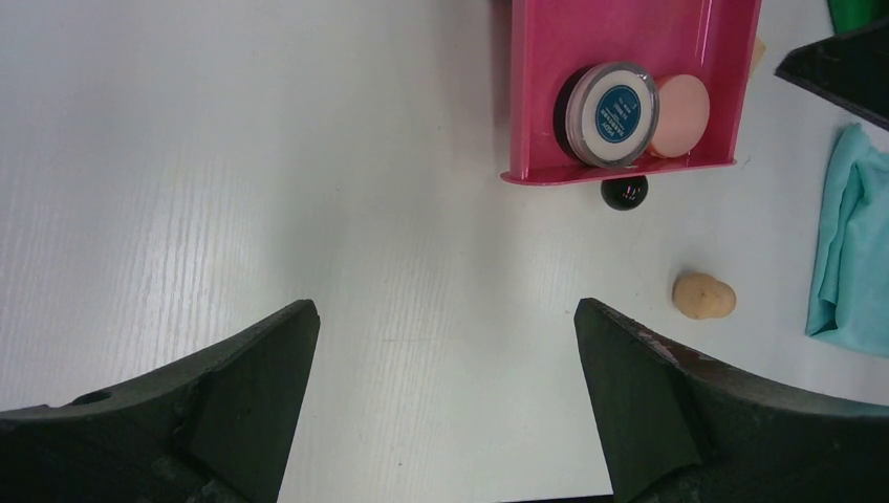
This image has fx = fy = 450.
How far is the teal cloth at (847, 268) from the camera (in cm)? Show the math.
Actual size ≈ 22.1 cm
Endpoints: (847, 128), (847, 347)
Apparent size = 347 - 128 = 219 px
Depth = focal length * actual size / apparent size = 450 * 22.1 / 219 = 45.4 cm
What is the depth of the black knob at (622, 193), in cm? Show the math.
Actual size ≈ 2.8 cm
Endpoints: (603, 196), (647, 191)
Apparent size = sqrt((647 - 603)^2 + (196 - 191)^2) = 44 px
Depth = focal length * actual size / apparent size = 450 * 2.8 / 44 = 28.6 cm
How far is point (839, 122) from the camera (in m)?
0.460
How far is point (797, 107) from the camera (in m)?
0.437
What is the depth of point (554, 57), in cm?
27.4
